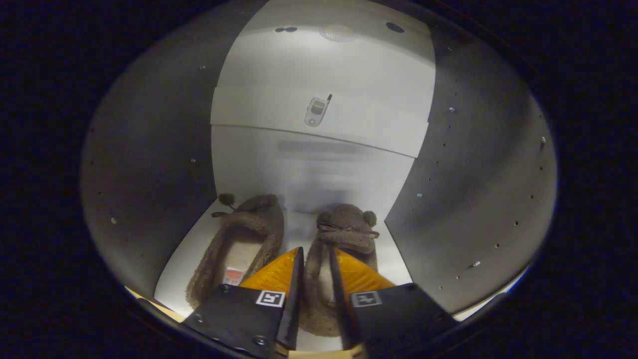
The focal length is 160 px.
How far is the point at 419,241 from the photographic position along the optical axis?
191mm

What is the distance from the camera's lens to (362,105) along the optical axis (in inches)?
7.69

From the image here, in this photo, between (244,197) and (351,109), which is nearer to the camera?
(351,109)

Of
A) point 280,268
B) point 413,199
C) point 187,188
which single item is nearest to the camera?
point 280,268

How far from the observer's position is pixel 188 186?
6.85 inches

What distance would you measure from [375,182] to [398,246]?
13.0cm

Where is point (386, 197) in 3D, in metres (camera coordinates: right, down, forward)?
(0.111, 0.023, 0.275)

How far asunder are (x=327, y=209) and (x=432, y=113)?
0.859 feet

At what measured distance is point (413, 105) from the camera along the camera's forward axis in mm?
193

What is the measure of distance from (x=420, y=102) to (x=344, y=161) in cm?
17.0

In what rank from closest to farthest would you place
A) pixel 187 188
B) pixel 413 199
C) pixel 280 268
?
pixel 280 268, pixel 187 188, pixel 413 199

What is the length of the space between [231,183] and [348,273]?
24.7cm

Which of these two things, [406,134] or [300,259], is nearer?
[300,259]

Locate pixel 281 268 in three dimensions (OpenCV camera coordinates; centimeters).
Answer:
(-3.1, 7.0, 10.4)

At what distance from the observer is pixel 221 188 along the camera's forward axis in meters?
0.257

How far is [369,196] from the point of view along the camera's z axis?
0.273 metres

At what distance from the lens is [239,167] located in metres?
0.236

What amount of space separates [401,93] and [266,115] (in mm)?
200

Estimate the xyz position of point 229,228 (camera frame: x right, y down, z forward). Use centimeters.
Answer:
(-9.7, 5.0, 14.3)

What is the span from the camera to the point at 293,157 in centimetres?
23.1

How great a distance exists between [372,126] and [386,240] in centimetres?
21.2

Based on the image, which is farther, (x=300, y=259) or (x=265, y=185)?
(x=265, y=185)

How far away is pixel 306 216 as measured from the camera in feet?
0.926
